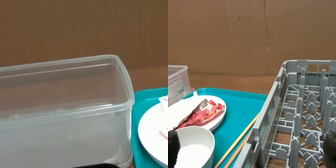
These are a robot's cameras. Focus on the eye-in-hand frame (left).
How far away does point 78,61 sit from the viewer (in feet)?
1.397

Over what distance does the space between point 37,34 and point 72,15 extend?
0.093 metres

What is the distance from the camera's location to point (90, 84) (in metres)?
0.445

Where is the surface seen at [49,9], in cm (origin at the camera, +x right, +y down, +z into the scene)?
(-7.4, -16.4, 56.3)

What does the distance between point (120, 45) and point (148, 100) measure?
19.5 centimetres

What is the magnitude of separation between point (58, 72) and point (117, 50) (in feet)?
0.735

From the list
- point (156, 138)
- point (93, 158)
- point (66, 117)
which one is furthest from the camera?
point (156, 138)

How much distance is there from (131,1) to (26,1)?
231 millimetres

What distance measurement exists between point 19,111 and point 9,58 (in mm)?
188

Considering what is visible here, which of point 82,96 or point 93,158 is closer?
point 93,158

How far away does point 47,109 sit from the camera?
0.467 metres

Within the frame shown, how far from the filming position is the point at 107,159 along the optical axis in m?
0.306

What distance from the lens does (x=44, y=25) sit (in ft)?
1.893

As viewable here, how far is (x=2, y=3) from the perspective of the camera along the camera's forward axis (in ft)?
1.827

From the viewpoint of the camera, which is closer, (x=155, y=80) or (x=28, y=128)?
(x=28, y=128)

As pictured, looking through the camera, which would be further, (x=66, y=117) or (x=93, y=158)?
(x=93, y=158)

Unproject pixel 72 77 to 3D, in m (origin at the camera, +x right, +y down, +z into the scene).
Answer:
(-0.018, -0.011, 0.438)

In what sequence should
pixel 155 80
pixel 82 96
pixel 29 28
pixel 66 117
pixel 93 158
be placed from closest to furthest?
1. pixel 66 117
2. pixel 93 158
3. pixel 82 96
4. pixel 155 80
5. pixel 29 28

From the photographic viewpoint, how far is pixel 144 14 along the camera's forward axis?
56.9cm

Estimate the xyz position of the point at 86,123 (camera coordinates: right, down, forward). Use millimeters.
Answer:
(4, 45, 272)

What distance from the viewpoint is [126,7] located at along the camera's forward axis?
22.10 inches

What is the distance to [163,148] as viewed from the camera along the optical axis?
318 mm

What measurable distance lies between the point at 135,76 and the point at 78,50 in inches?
6.05
